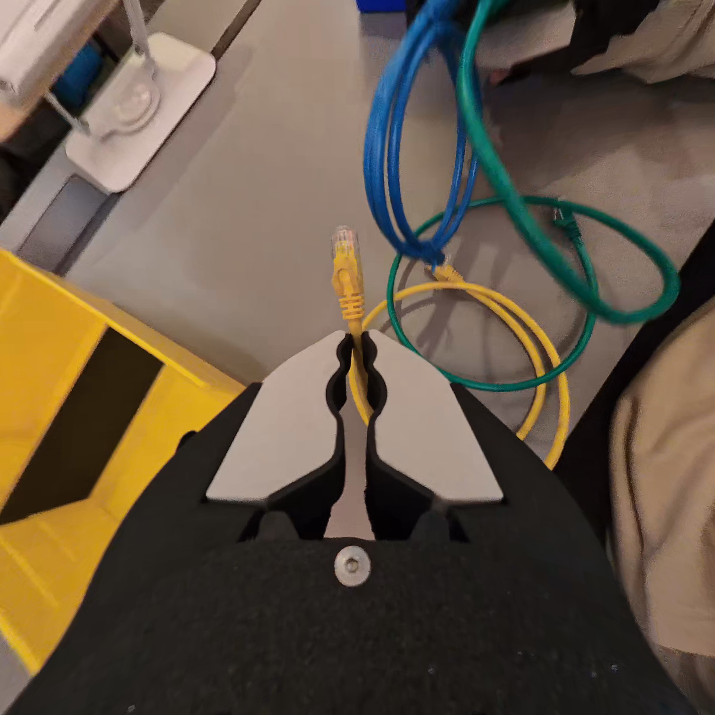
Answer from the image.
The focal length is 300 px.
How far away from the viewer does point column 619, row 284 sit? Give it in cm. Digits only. 24.3
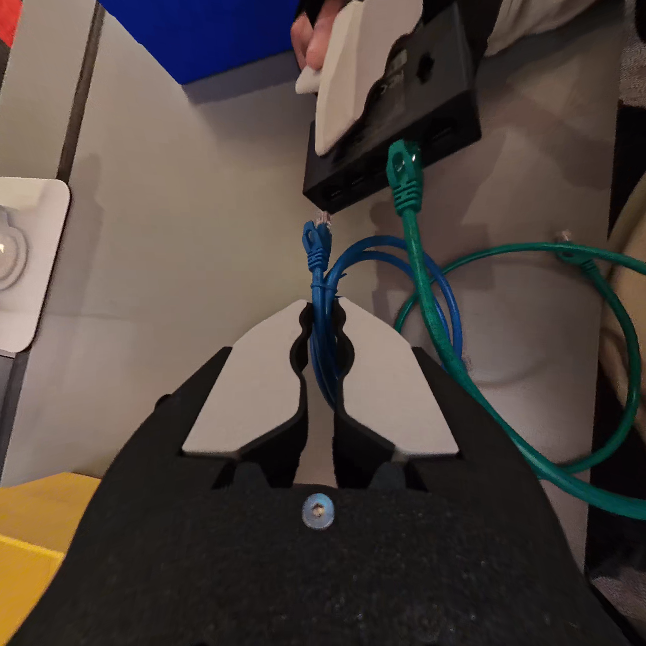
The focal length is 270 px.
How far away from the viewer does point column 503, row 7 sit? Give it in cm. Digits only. 19.8
